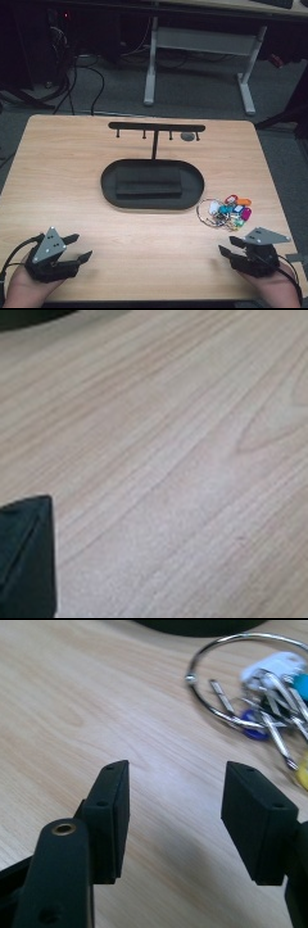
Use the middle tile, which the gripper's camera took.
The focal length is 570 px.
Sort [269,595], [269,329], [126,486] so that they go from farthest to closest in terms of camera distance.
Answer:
[269,329] > [126,486] > [269,595]

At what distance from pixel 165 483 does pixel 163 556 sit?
0.086ft

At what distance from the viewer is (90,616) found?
143 millimetres

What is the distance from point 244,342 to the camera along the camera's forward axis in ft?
0.724

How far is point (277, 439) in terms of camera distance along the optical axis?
187mm

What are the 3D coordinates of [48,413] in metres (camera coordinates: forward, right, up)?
(0.194, -0.036, 0.017)

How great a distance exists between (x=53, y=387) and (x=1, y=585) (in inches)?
5.49

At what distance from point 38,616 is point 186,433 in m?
0.110

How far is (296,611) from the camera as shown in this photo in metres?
0.146

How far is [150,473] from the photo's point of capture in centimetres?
17.7

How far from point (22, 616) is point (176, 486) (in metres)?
0.100

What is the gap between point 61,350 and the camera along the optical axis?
8.51 inches

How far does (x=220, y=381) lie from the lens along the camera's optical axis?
206 mm

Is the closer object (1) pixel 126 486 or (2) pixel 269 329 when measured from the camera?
(1) pixel 126 486

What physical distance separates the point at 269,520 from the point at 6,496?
0.078 metres

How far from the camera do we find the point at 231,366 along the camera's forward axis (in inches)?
8.31

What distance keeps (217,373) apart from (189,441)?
0.119ft

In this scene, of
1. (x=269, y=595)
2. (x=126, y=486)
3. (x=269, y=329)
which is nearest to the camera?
(x=269, y=595)

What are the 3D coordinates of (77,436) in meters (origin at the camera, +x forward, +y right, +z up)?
(0.187, -0.025, 0.009)

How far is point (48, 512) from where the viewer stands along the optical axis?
9.6 centimetres

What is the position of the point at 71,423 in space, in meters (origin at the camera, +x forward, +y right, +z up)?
(0.190, -0.028, 0.013)

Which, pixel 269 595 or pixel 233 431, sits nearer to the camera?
pixel 269 595
